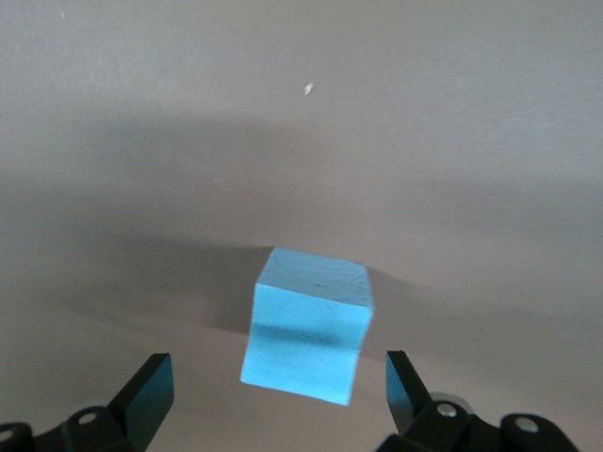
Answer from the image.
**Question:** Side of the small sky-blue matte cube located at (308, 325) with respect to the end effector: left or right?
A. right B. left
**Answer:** A

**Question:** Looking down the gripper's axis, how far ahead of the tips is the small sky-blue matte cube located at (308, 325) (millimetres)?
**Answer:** 17 millimetres

